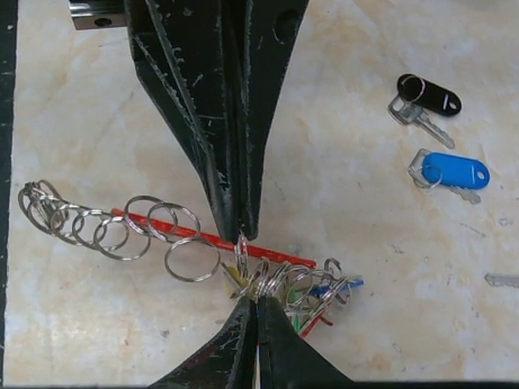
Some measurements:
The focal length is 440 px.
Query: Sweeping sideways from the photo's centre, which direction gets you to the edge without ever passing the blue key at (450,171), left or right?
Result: left
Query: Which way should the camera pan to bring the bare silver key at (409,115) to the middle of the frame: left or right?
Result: right
